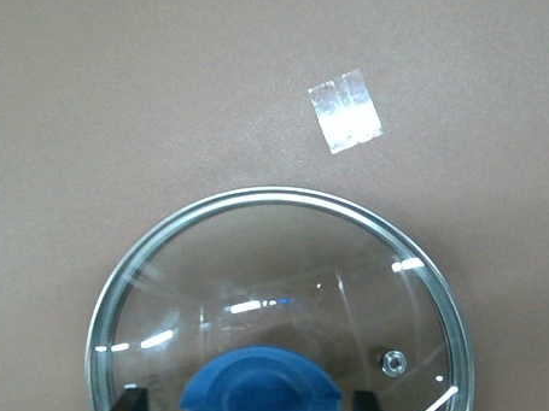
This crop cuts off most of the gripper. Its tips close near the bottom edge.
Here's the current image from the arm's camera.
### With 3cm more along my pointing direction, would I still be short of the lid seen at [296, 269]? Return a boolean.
True

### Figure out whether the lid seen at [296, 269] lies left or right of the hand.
right

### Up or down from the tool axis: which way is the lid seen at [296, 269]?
Up

